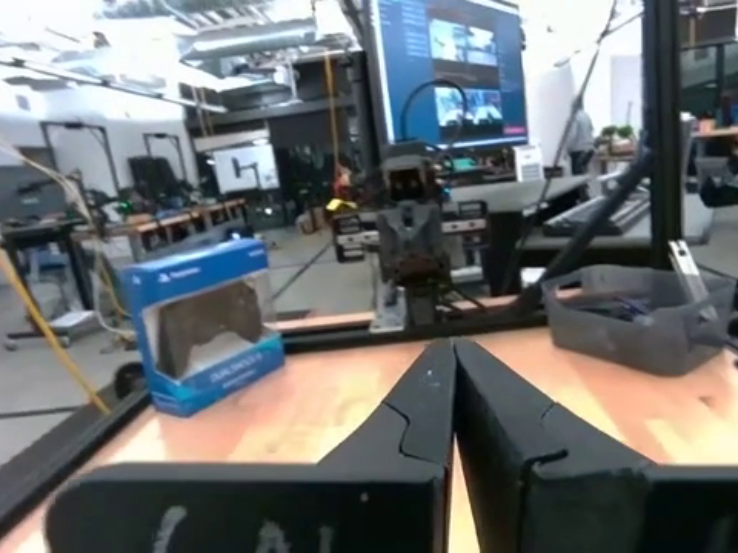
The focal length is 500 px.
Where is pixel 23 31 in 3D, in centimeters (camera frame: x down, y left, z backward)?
(-230.7, 323.5, -490.2)

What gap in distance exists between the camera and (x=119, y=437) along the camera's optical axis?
1.921ft

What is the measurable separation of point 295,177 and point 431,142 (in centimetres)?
506.3

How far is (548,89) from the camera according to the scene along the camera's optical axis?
5394 millimetres

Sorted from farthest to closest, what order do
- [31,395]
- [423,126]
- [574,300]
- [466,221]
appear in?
1. [31,395]
2. [423,126]
3. [574,300]
4. [466,221]

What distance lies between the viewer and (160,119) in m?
5.965

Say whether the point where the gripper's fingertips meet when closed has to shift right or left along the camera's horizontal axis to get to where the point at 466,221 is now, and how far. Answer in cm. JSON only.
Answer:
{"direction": "right", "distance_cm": 9.7}

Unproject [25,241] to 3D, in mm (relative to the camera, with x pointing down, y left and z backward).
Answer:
(-264, 2618, -3967)

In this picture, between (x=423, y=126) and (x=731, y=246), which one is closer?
(x=423, y=126)

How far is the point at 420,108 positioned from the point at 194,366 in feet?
2.821

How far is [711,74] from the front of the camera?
5.273 metres

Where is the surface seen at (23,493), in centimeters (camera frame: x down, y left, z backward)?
(19.8, 31.3, -46.9)

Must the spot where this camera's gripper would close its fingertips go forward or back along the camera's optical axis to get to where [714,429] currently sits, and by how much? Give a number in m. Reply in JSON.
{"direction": "forward", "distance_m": 0.304}

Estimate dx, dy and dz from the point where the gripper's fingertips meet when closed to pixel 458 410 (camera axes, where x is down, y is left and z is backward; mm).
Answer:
(4, 2, 21)

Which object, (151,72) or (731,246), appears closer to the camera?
(731,246)

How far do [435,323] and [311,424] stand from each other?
27.7 centimetres

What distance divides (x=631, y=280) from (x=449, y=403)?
0.686 meters

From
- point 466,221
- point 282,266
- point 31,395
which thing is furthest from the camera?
point 282,266

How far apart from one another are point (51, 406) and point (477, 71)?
295.0 cm

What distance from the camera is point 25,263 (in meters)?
4.326

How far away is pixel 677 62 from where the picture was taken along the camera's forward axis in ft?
2.065

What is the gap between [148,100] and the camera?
5.902m

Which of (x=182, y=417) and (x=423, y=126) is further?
(x=423, y=126)

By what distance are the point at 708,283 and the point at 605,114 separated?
5685 mm

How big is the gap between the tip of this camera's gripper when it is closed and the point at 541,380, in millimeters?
493

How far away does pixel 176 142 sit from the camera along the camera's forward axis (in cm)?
593.4

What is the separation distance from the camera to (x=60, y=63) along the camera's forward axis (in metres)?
5.434
